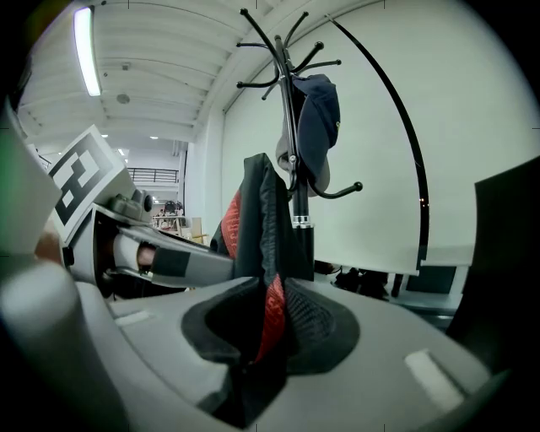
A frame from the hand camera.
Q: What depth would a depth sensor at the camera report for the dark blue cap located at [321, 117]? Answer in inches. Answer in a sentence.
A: The depth of the dark blue cap located at [321, 117] is 6.7 in.
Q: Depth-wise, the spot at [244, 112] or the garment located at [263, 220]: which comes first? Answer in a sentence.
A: The spot at [244, 112] and the garment located at [263, 220] differ in depth, and the closer of them is the garment located at [263, 220].
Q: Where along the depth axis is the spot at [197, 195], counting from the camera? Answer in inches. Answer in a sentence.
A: The distance between the lens and the spot at [197, 195] is 73.5 in.
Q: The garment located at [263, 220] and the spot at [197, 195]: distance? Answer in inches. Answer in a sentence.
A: The actual distance between the garment located at [263, 220] and the spot at [197, 195] is close to 84.3 in.
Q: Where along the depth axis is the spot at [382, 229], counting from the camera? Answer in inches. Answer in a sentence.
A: Seen from the camera, the spot at [382, 229] lies at a depth of 15.8 in.
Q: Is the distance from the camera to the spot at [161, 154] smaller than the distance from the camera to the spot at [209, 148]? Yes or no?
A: No.
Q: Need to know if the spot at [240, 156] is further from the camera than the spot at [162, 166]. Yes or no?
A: No.
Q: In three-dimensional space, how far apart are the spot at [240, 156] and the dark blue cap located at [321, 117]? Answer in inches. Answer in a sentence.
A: As the crow flies, the spot at [240, 156] to the dark blue cap located at [321, 117] is 45.3 in.
